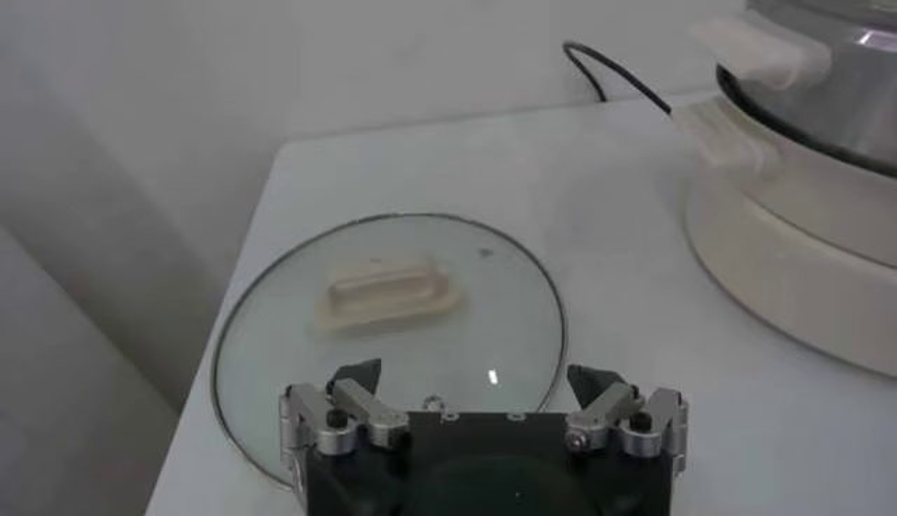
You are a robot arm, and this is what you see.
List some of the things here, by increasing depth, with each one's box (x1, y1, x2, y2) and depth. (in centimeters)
- glass pot lid: [210, 213, 566, 484], 37.6 cm
- black power cord: [563, 41, 671, 115], 55.7 cm

